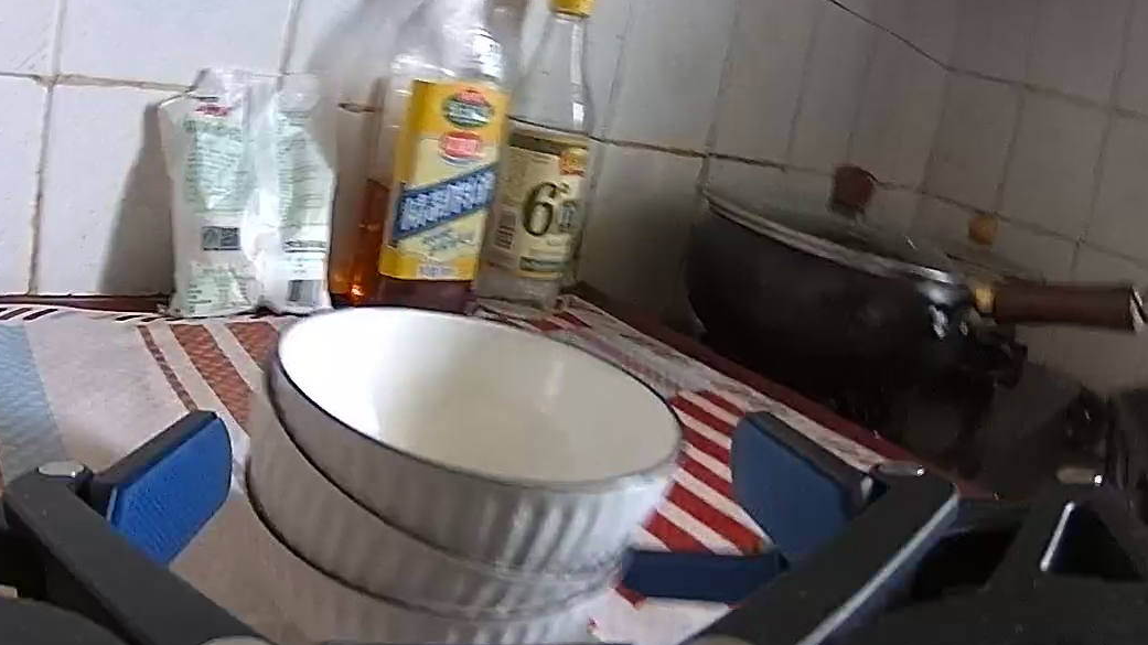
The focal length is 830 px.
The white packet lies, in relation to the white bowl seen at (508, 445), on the left side of it in the image.
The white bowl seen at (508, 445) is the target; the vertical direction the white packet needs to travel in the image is down.
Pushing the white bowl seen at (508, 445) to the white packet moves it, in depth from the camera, farther
